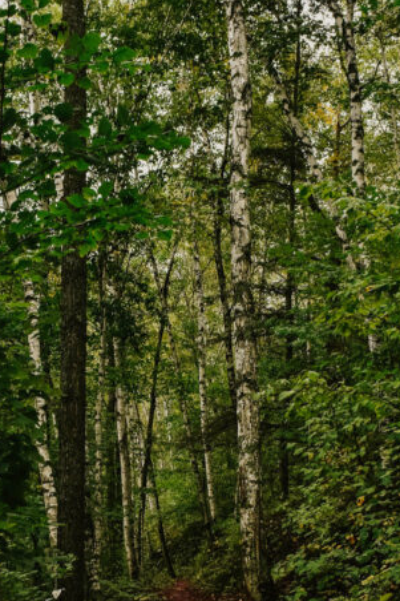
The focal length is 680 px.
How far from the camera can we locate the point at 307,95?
22.7 meters

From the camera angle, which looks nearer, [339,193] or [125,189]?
[125,189]

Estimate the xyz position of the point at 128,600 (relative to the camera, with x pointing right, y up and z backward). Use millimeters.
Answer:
(-1815, -7610, -16412)

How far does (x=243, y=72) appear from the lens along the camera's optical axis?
12.7 m

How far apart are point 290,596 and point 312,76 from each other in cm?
1463

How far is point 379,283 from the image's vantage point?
23.0ft

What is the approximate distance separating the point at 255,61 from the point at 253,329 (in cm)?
1064

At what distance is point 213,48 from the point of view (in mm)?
20103

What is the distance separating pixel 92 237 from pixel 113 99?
17516 mm

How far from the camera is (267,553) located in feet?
42.7

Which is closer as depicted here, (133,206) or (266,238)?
(133,206)

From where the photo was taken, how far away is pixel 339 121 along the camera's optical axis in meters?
21.8

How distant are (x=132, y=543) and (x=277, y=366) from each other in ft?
23.8

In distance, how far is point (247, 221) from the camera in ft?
41.2

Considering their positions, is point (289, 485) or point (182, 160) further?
point (182, 160)

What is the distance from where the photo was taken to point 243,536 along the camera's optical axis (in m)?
11.6

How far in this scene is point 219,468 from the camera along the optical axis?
27.5 metres

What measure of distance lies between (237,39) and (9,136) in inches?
332

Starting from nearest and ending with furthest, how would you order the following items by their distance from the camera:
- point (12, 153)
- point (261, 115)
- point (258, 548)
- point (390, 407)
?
point (12, 153)
point (390, 407)
point (258, 548)
point (261, 115)

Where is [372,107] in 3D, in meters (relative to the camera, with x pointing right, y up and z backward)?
(7.07, 7.76, -30.04)

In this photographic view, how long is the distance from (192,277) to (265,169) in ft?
33.1

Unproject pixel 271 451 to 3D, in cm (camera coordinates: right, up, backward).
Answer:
(223, -474, -2098)

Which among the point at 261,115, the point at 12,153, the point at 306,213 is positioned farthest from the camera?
the point at 261,115
